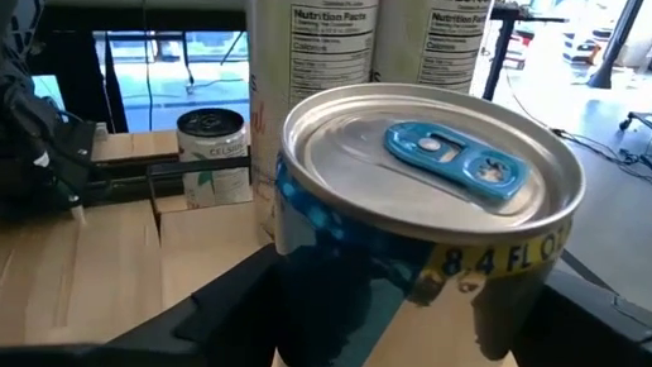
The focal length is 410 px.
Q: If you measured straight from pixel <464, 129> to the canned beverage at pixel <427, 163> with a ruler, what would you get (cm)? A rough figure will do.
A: approx. 2 cm
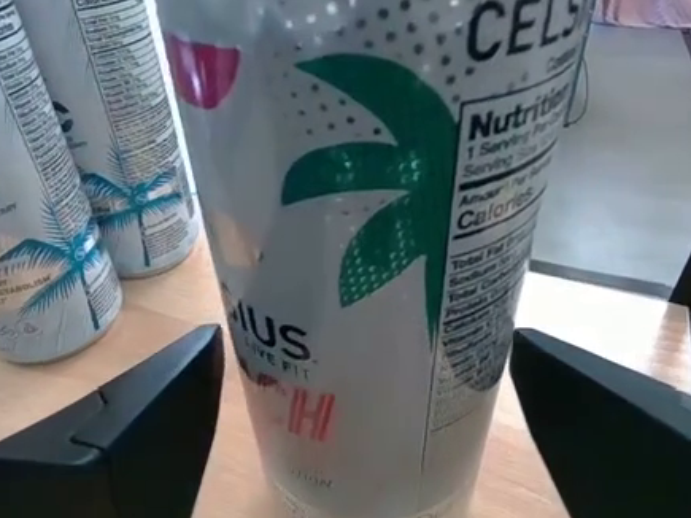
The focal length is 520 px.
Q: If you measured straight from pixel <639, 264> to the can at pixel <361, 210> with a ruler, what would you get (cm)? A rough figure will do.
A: approx. 198 cm
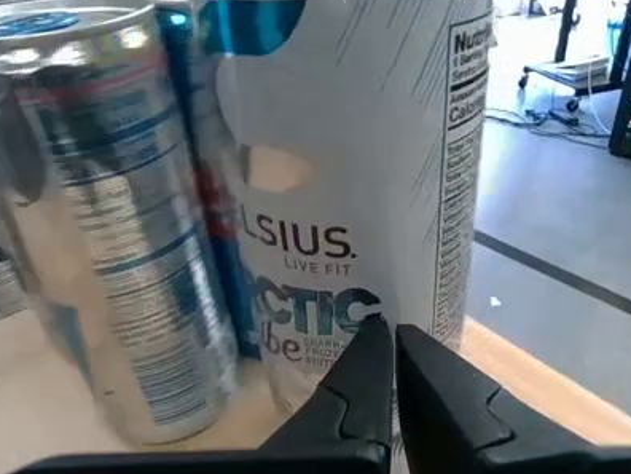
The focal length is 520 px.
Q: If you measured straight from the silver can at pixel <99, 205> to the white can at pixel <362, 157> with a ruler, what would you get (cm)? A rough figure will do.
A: approx. 7 cm
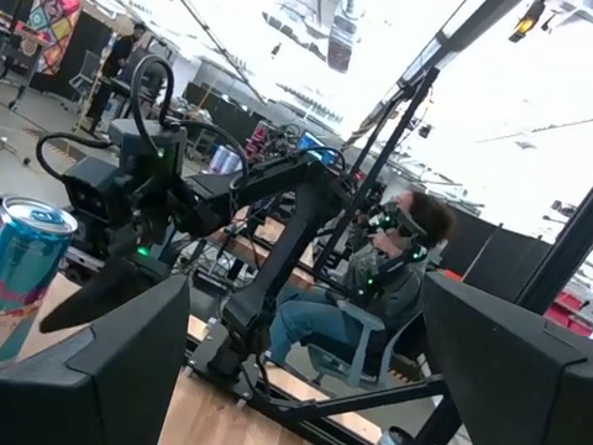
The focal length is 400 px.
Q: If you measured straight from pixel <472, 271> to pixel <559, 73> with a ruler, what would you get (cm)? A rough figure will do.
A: approx. 178 cm
